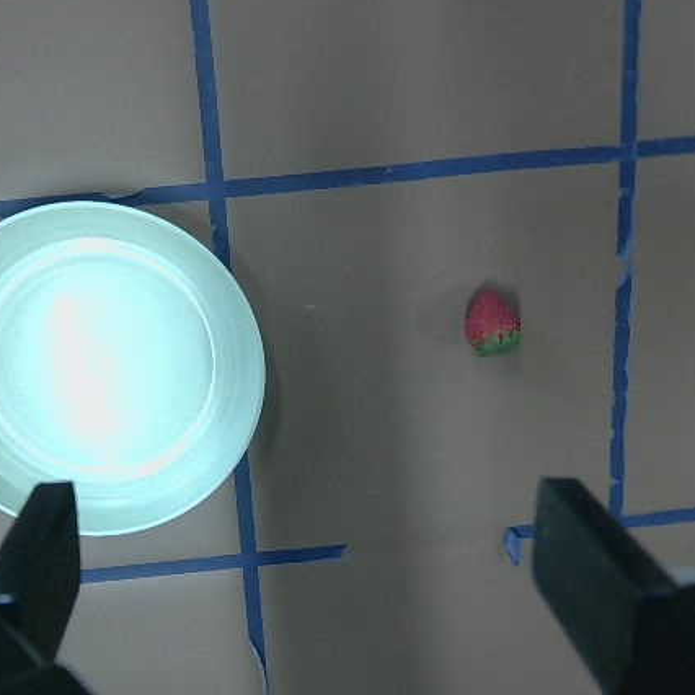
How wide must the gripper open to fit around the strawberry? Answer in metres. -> ~0.030 m
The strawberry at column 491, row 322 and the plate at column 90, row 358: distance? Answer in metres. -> ~0.236 m
